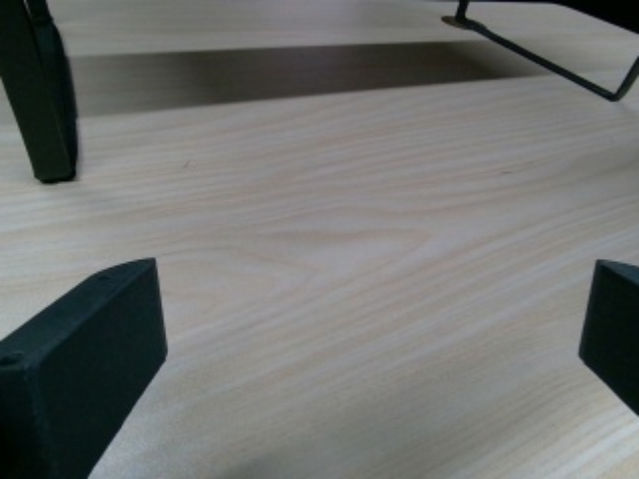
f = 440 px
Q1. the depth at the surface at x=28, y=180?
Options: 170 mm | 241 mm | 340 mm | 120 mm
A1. 241 mm

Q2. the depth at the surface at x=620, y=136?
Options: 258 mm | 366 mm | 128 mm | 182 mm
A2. 366 mm

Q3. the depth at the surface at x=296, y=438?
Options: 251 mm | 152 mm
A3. 152 mm

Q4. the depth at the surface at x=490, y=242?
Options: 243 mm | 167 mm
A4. 243 mm

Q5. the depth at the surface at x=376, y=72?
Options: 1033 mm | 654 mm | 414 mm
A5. 414 mm

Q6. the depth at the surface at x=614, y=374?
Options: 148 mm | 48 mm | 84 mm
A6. 84 mm

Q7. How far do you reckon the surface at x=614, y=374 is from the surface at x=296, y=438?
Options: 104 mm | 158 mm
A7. 104 mm

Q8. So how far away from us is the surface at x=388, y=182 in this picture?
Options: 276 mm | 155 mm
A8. 276 mm

